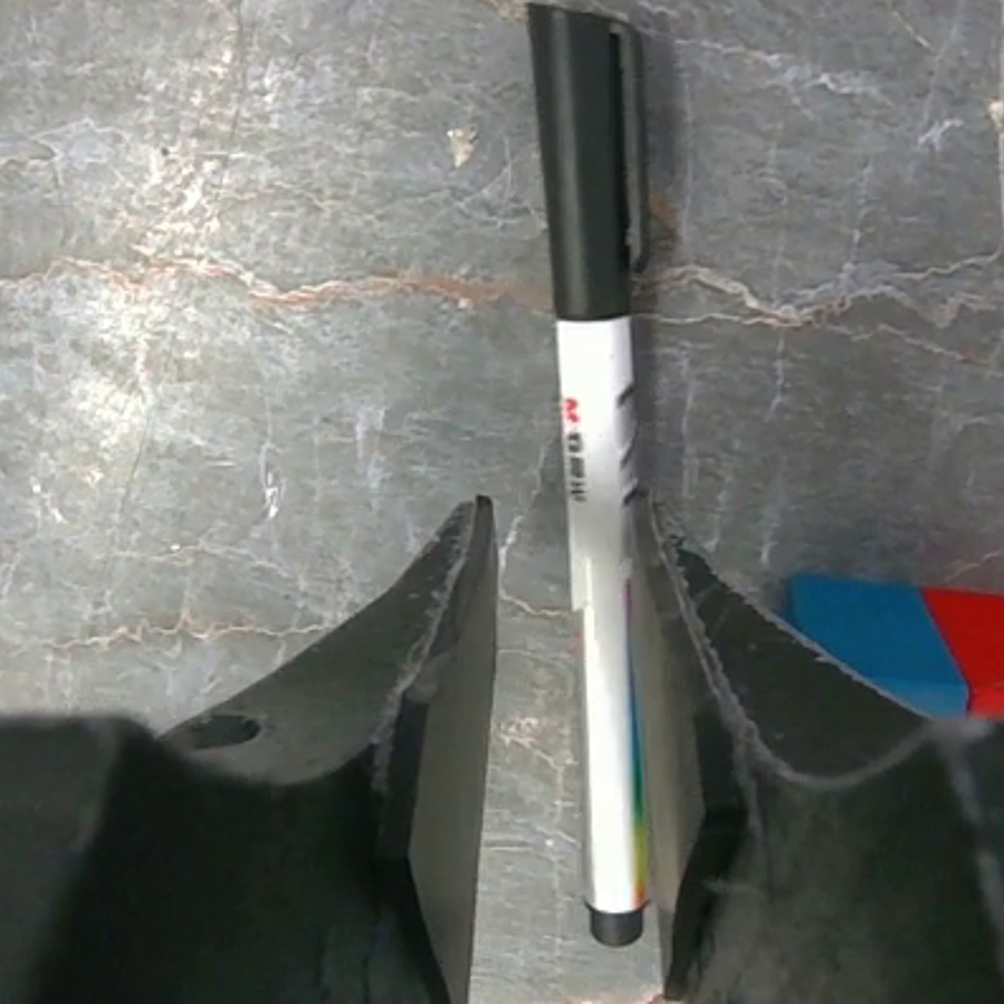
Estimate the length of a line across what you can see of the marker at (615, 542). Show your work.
Physical span ≈ 13.9 cm
Endpoints: (581, 13), (641, 934)
Apparent span = √((641 - 581)² + (934 - 13)²) = 923 px
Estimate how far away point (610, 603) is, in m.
0.16
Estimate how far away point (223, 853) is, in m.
0.04
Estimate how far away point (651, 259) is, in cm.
15.6
